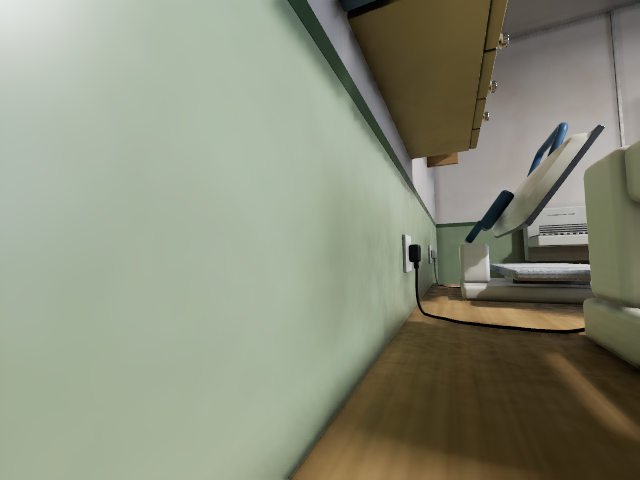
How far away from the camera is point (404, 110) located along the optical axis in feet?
1.826

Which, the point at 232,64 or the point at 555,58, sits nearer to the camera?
the point at 232,64

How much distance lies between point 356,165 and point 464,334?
351 millimetres

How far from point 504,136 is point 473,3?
185.9 cm

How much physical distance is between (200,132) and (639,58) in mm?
2501

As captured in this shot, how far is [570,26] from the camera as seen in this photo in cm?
173.2

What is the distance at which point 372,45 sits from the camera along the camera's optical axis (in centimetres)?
38.4

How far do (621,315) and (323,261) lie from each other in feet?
1.247

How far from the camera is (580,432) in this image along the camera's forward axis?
22.0 cm

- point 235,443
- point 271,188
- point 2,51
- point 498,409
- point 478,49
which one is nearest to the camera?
point 2,51

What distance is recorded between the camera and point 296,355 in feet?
0.659

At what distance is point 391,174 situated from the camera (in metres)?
0.558

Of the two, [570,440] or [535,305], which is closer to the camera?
[570,440]

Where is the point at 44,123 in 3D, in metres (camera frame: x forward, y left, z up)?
(0.081, 0.076, 0.032)

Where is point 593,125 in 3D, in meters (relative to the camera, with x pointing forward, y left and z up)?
(1.666, -1.554, 0.650)

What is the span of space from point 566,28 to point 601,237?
2115 millimetres

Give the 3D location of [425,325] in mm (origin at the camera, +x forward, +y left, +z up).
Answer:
(565, -203, -165)

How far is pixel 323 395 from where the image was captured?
238 mm

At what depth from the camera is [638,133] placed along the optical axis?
1.586 meters

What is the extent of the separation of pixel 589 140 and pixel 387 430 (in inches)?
31.13

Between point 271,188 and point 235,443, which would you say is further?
point 271,188

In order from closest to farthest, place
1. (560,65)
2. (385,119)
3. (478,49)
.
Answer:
(478,49) → (385,119) → (560,65)

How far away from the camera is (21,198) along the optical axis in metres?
0.076
